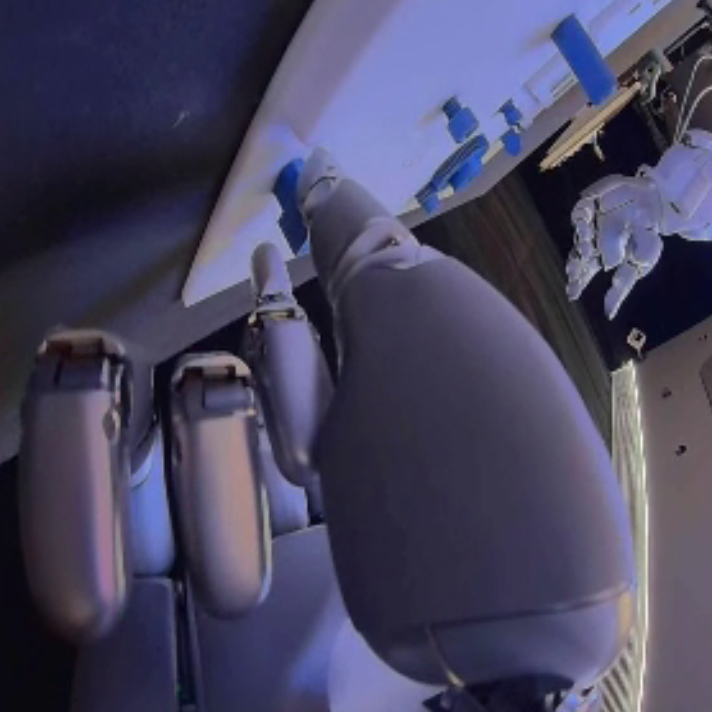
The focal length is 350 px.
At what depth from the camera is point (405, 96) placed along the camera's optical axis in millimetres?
106

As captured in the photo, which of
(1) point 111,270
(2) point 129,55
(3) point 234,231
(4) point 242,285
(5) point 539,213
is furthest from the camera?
(5) point 539,213

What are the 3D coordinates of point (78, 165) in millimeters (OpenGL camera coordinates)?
(-73, 38, -66)

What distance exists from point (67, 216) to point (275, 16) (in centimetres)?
7.5

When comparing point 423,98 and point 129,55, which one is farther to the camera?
point 423,98

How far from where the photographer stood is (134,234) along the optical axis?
10.6 centimetres

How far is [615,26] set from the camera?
0.564 ft

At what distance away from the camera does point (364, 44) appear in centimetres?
7.3

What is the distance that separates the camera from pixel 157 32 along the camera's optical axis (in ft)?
0.178

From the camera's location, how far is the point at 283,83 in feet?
0.289

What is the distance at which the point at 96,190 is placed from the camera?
7.8 centimetres

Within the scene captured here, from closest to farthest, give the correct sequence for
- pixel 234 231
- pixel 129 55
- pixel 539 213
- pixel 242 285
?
pixel 129 55 < pixel 234 231 < pixel 242 285 < pixel 539 213

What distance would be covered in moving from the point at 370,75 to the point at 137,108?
6.4 centimetres

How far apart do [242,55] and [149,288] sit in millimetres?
102

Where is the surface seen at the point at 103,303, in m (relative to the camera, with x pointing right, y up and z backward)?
(-0.108, 0.016, -0.124)

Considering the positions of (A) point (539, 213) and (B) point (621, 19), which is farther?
(A) point (539, 213)

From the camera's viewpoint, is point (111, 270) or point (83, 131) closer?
point (83, 131)

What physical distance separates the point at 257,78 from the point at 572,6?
0.468 feet

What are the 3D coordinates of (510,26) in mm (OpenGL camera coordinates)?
(59, 99, -98)

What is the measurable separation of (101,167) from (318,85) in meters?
0.064

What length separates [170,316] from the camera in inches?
7.27

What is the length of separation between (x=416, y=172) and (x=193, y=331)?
7.56 inches

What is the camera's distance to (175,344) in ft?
0.750
